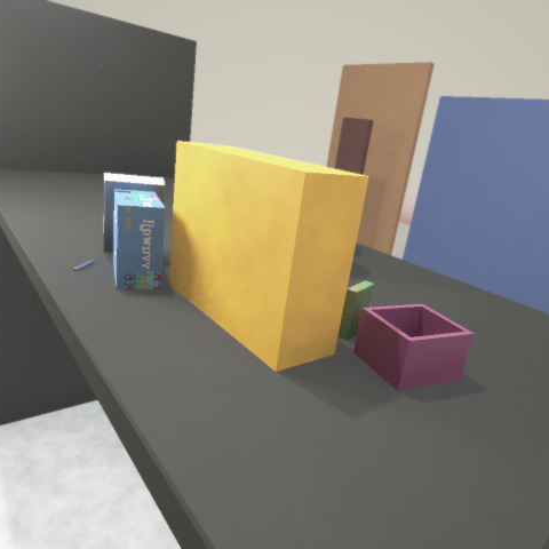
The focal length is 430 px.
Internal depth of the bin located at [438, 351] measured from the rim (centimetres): 4.0 centimeters
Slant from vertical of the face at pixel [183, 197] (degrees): 0°
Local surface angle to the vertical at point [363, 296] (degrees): 1°
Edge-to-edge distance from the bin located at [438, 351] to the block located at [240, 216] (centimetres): 2.0 centimeters
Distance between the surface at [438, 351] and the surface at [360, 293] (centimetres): 9.1 centimeters
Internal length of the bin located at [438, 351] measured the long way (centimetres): 6.1 centimeters
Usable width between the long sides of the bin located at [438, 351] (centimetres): 5.3 centimeters
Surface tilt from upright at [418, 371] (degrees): 0°
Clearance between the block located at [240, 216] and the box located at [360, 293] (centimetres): 2.8 centimeters
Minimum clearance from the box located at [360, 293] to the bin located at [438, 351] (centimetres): 2.1 centimeters
